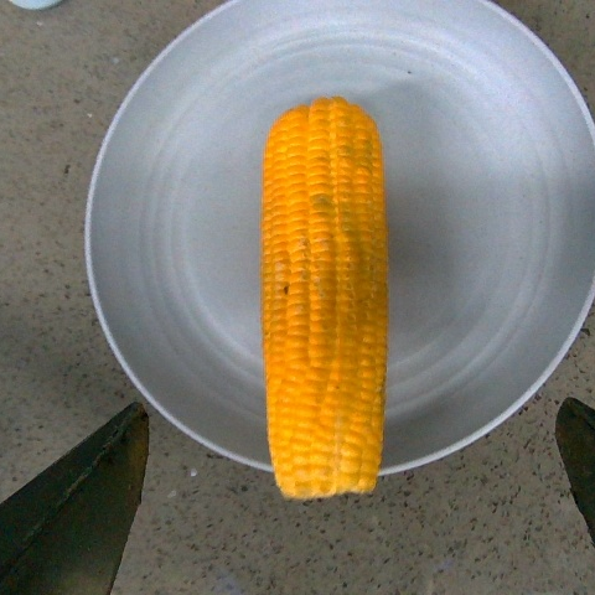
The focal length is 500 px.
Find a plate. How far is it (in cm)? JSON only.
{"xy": [498, 201], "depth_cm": 21.6}
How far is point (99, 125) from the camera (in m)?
0.272
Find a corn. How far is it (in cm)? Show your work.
Location: (325, 217)
Edges: (324, 98), (324, 496)
Size in the image = 496 - 98 = 398 px
Physical size ≈ 15.0 cm
Distance = focal length × physical size / size in the image = 500 × 15.0 / 398 = 18.8 cm
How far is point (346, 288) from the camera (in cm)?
17.5
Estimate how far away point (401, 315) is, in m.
0.220
